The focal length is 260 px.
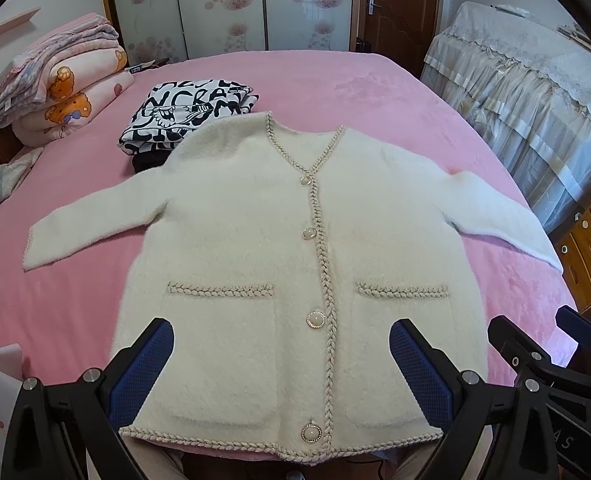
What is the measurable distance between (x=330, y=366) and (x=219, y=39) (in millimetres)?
2280

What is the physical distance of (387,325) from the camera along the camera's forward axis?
0.947 feet

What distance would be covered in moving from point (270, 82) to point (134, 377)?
38.03 inches

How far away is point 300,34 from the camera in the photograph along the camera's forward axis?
1574 mm

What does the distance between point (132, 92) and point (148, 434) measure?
4.342ft

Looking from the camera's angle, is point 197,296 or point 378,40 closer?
point 197,296

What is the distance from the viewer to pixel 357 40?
69.31 inches

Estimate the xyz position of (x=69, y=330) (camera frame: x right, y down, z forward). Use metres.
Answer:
(-0.338, 0.136, 0.259)

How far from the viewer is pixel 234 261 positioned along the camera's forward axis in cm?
34.2

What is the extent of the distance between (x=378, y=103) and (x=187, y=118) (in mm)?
557

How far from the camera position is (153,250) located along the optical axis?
1.146 feet

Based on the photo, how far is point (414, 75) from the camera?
2.28 metres

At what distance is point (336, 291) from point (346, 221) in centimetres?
12.2

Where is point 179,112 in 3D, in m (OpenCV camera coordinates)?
(-0.262, -0.296, 0.498)

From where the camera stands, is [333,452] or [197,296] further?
[197,296]

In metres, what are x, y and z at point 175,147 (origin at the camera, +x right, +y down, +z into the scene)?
(-0.247, -0.195, 0.473)

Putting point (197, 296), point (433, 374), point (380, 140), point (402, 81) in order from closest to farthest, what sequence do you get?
point (433, 374) → point (197, 296) → point (380, 140) → point (402, 81)

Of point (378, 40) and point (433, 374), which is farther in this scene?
point (378, 40)

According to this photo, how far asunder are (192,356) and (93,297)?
0.647 feet

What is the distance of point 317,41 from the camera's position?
163.3 cm

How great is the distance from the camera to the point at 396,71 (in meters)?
0.96

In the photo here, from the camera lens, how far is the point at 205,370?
0.25 meters

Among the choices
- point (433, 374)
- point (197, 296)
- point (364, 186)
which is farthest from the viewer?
point (364, 186)
